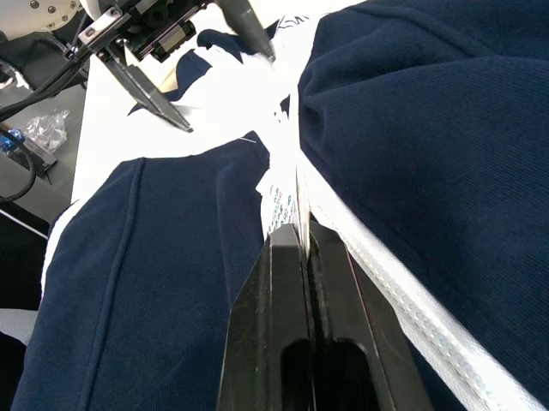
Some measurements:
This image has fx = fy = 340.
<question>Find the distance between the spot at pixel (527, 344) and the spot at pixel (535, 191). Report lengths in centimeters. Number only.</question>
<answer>3.9</answer>
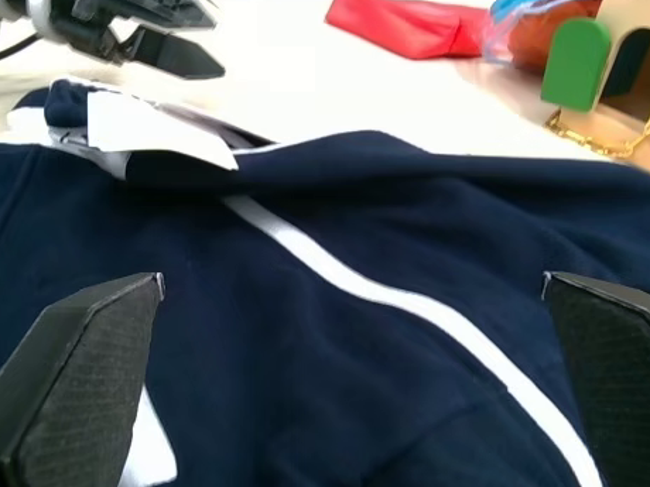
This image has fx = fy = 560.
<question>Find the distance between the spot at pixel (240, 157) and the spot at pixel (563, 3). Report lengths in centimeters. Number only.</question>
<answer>37.2</answer>
